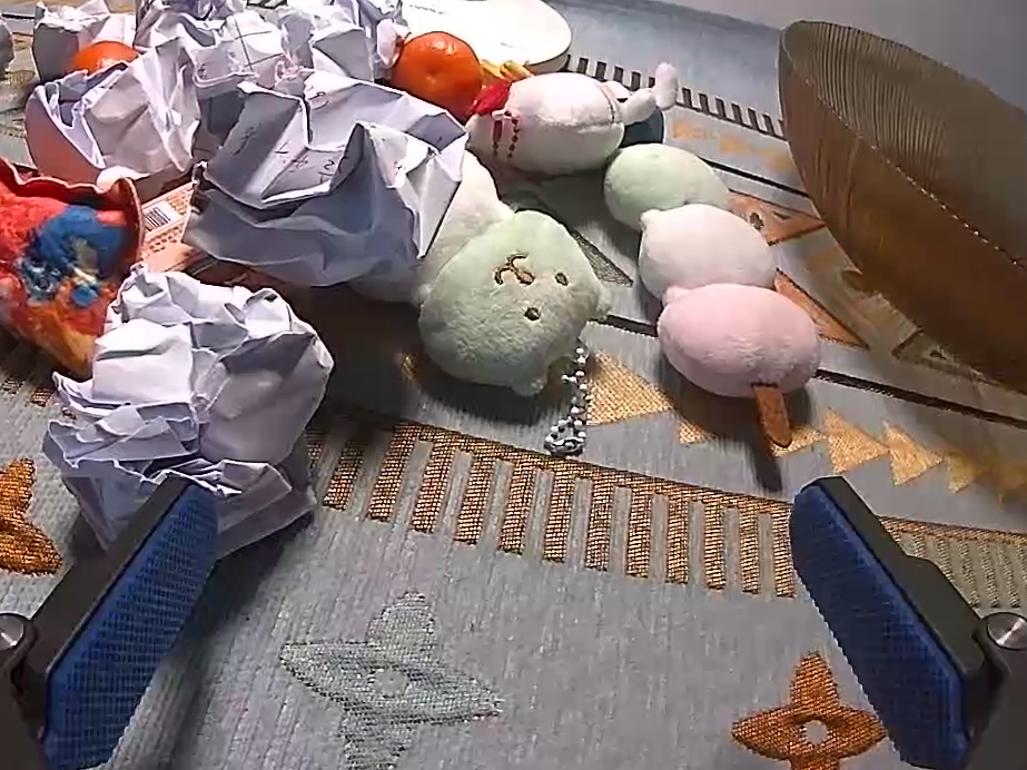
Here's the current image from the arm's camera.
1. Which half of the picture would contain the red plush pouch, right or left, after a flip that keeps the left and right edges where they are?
left
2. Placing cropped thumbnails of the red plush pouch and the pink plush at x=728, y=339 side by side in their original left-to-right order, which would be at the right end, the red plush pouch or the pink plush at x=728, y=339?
the pink plush
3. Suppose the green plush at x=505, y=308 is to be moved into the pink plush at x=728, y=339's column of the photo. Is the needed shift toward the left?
no
